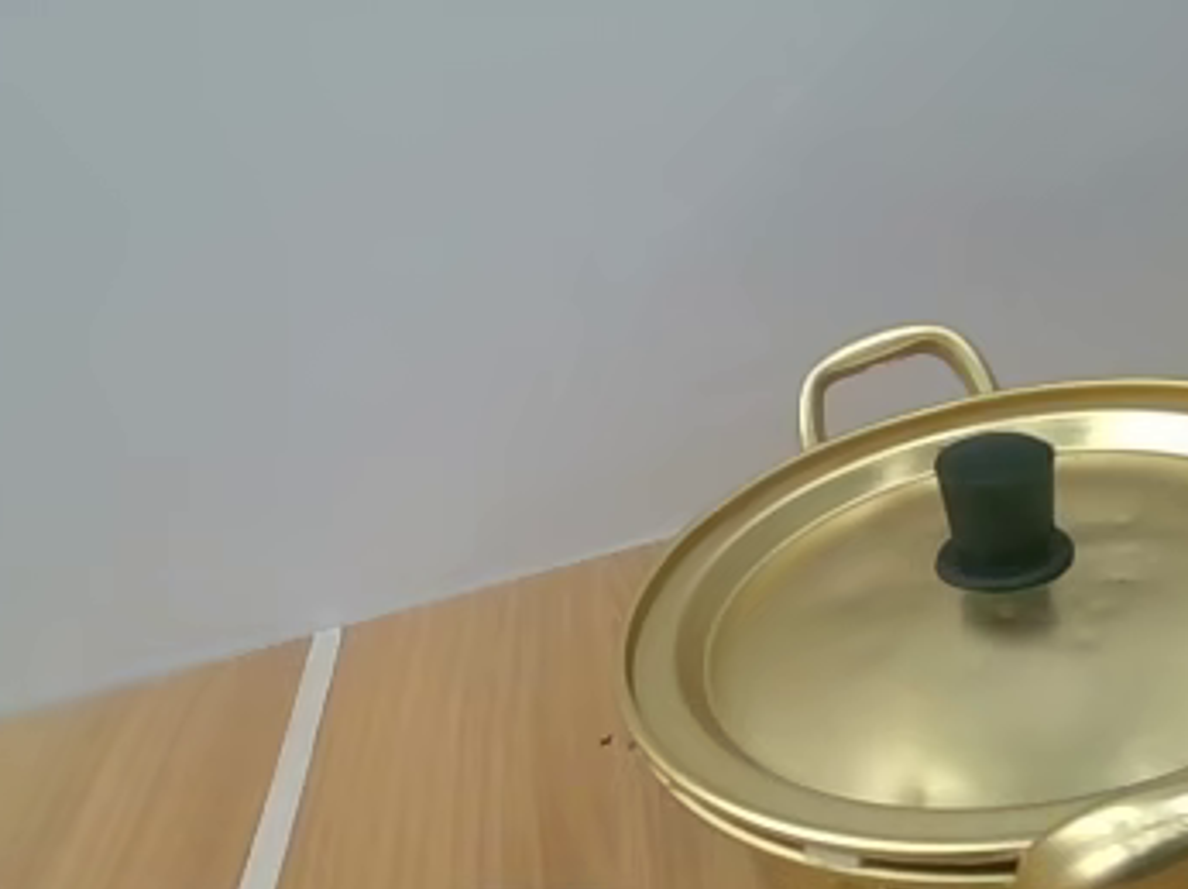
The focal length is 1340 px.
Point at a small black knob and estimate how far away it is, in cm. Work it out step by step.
Position in the image: (1004, 516)
Opposite edges: (1004, 430), (1004, 592)
Size in pixels = 592 - 430 = 162 px
Real size: about 3.2 cm
Distance = focal length * real size / size in pixels = 1340 * 3.2 / 162 = 26.5 cm
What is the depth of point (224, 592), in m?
0.493
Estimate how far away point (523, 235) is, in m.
0.429
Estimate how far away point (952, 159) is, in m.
0.426
